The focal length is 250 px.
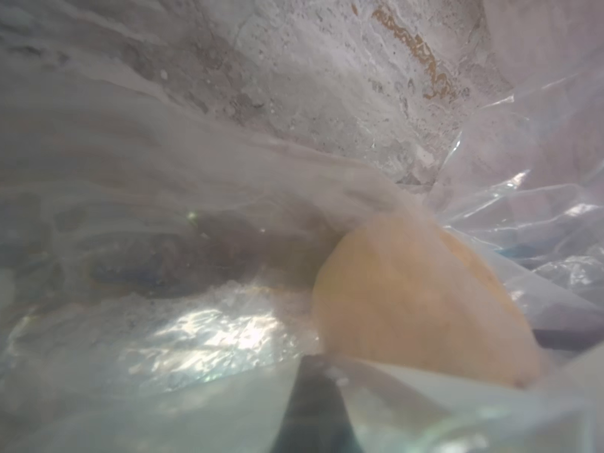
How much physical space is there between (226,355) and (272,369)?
0.027m

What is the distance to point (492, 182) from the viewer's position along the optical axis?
0.183m

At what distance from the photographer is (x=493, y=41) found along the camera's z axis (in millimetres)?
154

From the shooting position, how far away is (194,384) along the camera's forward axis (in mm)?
121

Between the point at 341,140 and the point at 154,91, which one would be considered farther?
the point at 341,140

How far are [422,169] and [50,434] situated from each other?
8.09 inches

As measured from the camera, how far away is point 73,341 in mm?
99

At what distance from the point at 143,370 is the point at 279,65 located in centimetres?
13.3

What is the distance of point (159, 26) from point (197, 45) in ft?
0.040

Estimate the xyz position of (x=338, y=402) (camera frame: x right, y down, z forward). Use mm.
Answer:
(10, 46, 71)

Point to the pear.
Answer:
(419, 298)

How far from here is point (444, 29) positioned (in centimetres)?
13.7

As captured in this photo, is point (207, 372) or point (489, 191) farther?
point (489, 191)

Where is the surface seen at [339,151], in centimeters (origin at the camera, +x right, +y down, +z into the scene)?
(1.9, -3.5, 12.6)

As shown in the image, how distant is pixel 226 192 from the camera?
0.359ft

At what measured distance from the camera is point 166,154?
98mm

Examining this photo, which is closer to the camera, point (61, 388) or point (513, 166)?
point (61, 388)

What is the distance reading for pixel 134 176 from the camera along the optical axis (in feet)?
0.314
